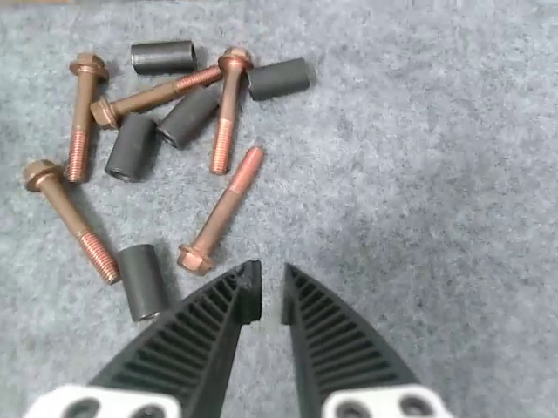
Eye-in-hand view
### Depth of the loose sleeve at (141,279) from the viewer in cm?
18.6

### Please determine whether the spot at pixel (132,293) is closer to the camera than the spot at pixel (448,65).
yes

### What is the distance between the camera and the spot at pixel (240,47) in cm?
24.5

### What depth would a depth sensor at the camera report for the spot at pixel (409,296) in cm?
20.3

### Give me the depth of the spot at pixel (347,81). (in cm)
23.9

